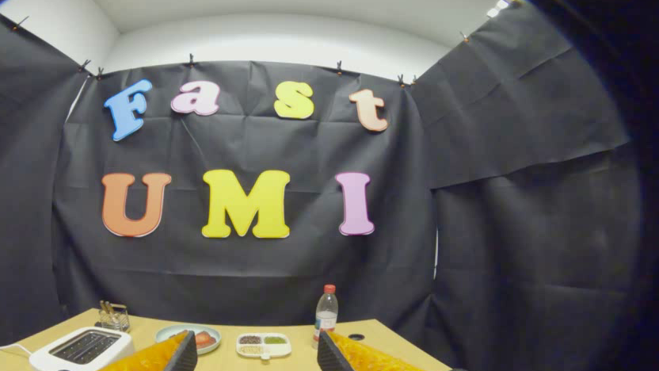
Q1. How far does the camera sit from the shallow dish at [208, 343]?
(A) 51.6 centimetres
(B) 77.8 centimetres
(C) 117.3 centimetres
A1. A

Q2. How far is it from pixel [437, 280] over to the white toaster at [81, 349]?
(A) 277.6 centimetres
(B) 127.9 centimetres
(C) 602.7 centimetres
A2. B

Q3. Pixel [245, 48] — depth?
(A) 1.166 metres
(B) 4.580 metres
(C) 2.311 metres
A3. A

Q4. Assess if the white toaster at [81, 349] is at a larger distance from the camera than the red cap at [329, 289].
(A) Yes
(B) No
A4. B

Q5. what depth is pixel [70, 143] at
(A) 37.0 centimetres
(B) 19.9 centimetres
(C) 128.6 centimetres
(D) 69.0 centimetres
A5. D

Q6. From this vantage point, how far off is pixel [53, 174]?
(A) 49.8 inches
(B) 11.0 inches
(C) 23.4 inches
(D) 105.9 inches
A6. C

